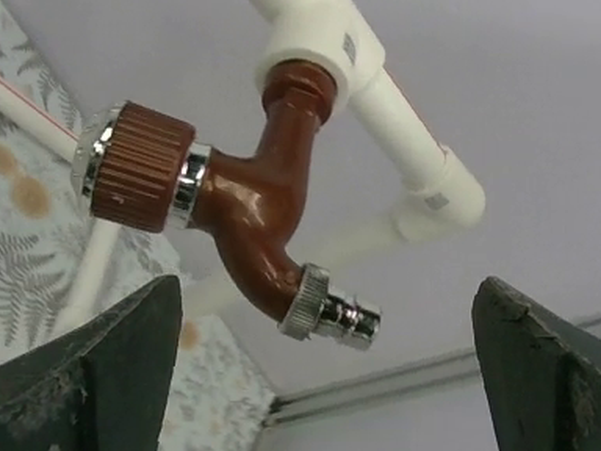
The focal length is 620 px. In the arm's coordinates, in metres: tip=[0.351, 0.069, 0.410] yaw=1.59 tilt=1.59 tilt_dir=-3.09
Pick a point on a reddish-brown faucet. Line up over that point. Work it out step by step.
Reddish-brown faucet: at (235, 193)
Where the gripper would land: left of the image
Gap right in the image ~ -0.004 m
Gap up in the image ~ 0.047 m
Image right, in the arm's axes = (cos(yaw), sin(yaw)) = (cos(1.59), sin(1.59)) = (-0.019, 1.000)
Image up, in the arm's axes = (-sin(yaw), cos(yaw)) = (-1.000, -0.019)
Move = gap right * image right + gap up * image up = -0.004 * (-0.019, 1.000) + 0.047 * (-1.000, -0.019) = (-0.047, -0.005) m
Target = tip + move = (0.351, 0.069) + (-0.047, -0.005) = (0.304, 0.064) m
Distance to move = sqrt((-0.047)**2 + (-0.005)**2) = 0.047 m
Already lined up (within 0.02 m)? 0.047 >= 0.02, so no
